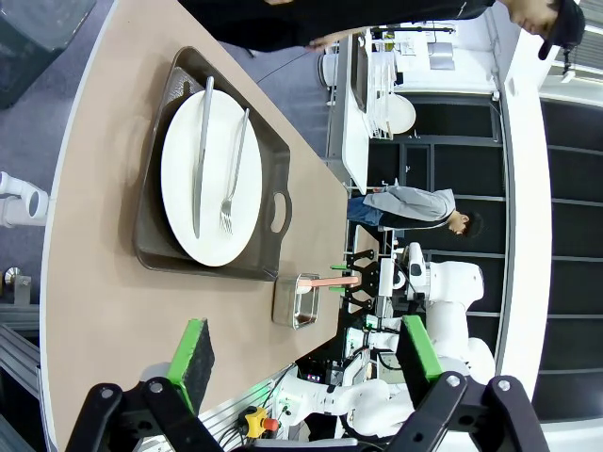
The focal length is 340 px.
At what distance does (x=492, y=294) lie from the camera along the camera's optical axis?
3.83 m

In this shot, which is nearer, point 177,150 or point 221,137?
point 177,150

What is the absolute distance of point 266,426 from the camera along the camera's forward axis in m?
0.88

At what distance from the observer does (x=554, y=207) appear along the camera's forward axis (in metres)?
3.42

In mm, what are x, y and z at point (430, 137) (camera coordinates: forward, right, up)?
(4316, 1756, 1265)

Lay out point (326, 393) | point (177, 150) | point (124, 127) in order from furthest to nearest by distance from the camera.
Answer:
point (326, 393)
point (177, 150)
point (124, 127)

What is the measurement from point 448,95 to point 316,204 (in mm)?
4260

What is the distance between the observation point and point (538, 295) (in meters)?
3.40

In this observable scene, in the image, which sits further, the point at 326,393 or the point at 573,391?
the point at 573,391

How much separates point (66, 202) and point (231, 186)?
280mm

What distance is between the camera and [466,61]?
3.95 meters

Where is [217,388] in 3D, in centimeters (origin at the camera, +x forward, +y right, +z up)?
(52.6, -14.2, -26.7)

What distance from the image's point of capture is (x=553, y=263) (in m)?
3.36

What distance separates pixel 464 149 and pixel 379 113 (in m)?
2.74

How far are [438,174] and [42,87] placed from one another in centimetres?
435.9

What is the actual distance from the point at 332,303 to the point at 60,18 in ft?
4.06

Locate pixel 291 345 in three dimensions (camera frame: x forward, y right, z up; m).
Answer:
(0.851, -0.024, -0.295)

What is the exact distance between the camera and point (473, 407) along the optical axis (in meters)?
0.09

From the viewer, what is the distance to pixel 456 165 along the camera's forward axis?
13.691ft

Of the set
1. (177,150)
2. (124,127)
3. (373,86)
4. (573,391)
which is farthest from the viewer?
(573,391)

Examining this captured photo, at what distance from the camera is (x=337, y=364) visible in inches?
84.58

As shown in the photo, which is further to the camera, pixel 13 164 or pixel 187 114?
pixel 13 164

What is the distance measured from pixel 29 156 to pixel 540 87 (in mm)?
5114
